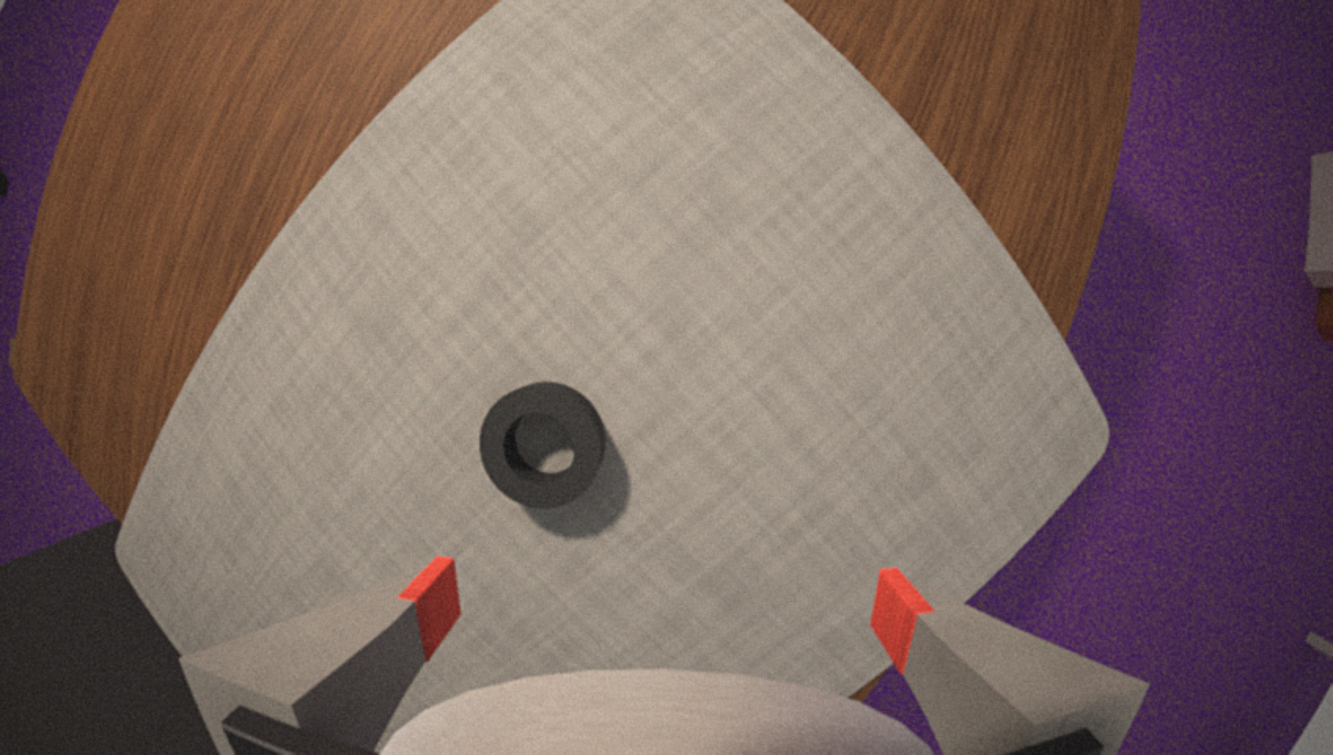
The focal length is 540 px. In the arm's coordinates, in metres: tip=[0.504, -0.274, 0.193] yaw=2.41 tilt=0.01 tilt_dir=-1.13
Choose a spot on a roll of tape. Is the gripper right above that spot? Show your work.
Roll of tape: at (514, 466)
Where the gripper would land: (672, 462)
Offset right in the picture ≈ -0.071 m
Offset up in the picture ≈ -0.002 m
Picture right, in the arm's axes = (cos(yaw), sin(yaw)) = (cos(2.41), sin(2.41)) = (-0.744, 0.668)
Picture up, in the arm's axes = (-sin(yaw), cos(yaw)) = (-0.668, -0.744)
Move = offset right × picture right + offset up × picture up = -0.071 × (-0.744, 0.668) + (-0.002) × (-0.668, -0.744) = (0.054, -0.046) m
New position = tip + move = (0.504, -0.274) + (0.054, -0.046) = (0.558, -0.320) m
Distance to move = √(0.054² + (-0.046)²) = 0.071 m
Lined up (within 0.02 m)? 0.071 ≥ 0.02, so no
